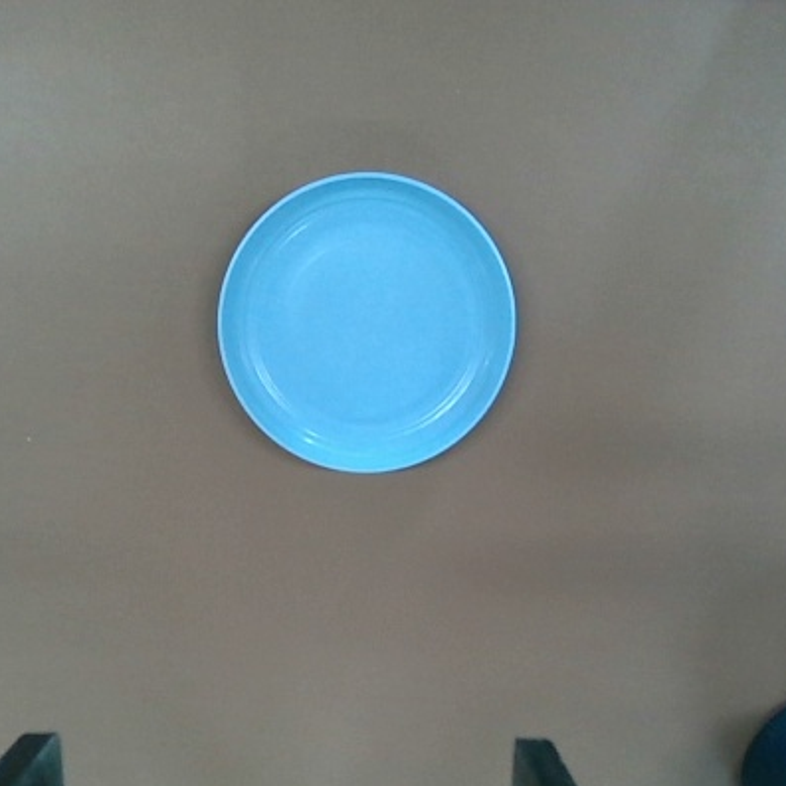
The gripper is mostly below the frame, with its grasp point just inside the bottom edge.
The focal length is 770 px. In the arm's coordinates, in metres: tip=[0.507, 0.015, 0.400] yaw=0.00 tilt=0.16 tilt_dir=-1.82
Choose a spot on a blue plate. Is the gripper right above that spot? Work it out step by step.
Blue plate: at (367, 321)
Spot straight below the gripper: (346, 410)
Gap right in the picture ≈ 0.015 m
Gap up in the picture ≈ 0.063 m
Picture right, in the arm's axes = (cos(yaw), sin(yaw)) = (cos(0.00), sin(0.00)) = (1.000, 0.000)
Picture up, in the arm's axes = (-sin(yaw), cos(yaw)) = (0.000, 1.000)
Move = gap right × picture right + gap up × picture up = 0.015 × (1.000, 0.000) + 0.063 × (0.000, 1.000) = (0.015, 0.063) m
Goal = tip + move = (0.507, 0.015) + (0.015, 0.063) = (0.522, 0.078) m
Distance to move = √(0.015² + 0.063²) = 0.065 m
Lined up (within 0.02 m)? 0.065 ≥ 0.02, so no
